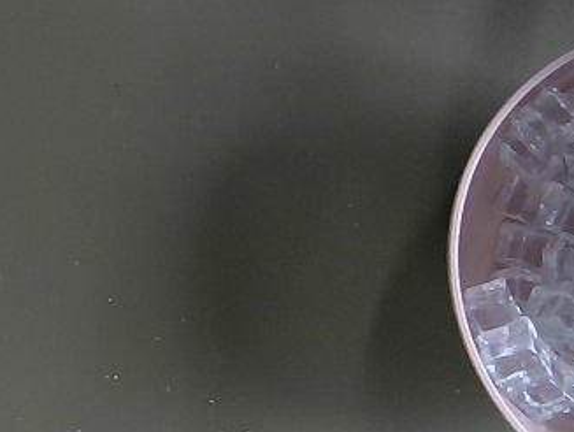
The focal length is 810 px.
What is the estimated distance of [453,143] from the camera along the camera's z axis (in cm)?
43.7

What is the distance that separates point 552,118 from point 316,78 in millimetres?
123

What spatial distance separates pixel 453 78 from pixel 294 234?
0.120 metres

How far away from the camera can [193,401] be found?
42.7 cm

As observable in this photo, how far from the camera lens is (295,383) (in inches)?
16.90

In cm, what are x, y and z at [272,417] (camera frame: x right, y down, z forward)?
(-0.8, 10.3, 42.8)

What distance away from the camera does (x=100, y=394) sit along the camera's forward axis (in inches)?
16.73

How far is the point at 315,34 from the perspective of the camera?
1.434 ft

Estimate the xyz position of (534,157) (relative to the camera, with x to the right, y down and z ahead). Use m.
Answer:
(0.116, -0.028, 0.391)

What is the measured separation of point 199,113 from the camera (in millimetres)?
433

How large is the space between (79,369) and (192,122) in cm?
14.3

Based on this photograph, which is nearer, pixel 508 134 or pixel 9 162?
pixel 508 134

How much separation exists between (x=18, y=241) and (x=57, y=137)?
0.059m

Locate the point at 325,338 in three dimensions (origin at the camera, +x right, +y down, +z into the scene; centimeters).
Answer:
(2.0, 6.3, 43.0)

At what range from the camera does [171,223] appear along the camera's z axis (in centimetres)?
43.0

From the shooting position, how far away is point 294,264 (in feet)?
1.416

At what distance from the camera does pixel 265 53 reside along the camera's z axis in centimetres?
43.6

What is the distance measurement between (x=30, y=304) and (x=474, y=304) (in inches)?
8.85

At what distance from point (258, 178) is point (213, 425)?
0.427ft

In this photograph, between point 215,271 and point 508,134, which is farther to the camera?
point 215,271

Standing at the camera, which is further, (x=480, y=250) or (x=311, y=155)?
(x=311, y=155)
